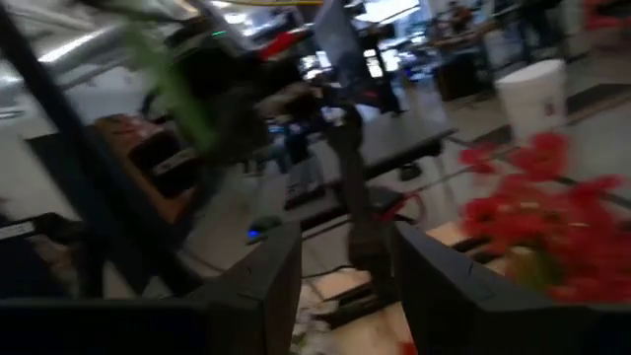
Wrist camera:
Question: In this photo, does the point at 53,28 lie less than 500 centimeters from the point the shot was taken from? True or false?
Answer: True

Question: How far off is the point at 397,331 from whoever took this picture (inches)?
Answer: 23.0 inches

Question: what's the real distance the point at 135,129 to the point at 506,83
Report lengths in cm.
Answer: 405.5 centimeters

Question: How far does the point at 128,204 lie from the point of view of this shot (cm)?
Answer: 53.2 centimeters

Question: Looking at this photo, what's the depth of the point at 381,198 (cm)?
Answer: 221.9 centimeters

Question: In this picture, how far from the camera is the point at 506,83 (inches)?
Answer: 96.2 inches

